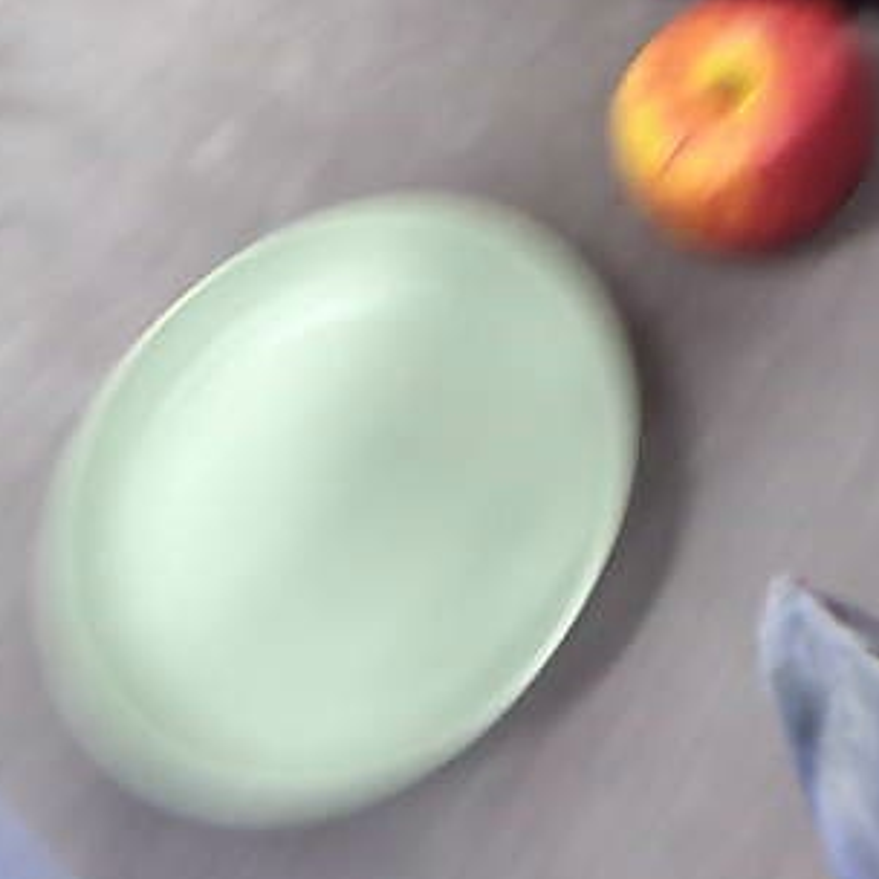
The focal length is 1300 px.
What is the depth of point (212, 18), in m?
0.586
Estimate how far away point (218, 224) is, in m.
0.520
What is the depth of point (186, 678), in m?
0.425
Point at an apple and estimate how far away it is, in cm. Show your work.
Position in the image: (744, 114)
Edge pixels: (611, 119), (874, 119)
Apparent size = 874 - 611 = 263 px
Actual size ≈ 7.3 cm
Distance from the camera = focal length * actual size / apparent size = 1300 * 7.3 / 263 = 36.1 cm
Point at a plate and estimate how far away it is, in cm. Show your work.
Position in the image: (348, 498)
Edge pixels: (91, 756), (584, 264)
Apparent size = sqrt((584 - 91)^2 + (756 - 264)^2) = 697 px
Actual size ≈ 23.0 cm
Distance from the camera = focal length * actual size / apparent size = 1300 * 23.0 / 697 = 42.9 cm
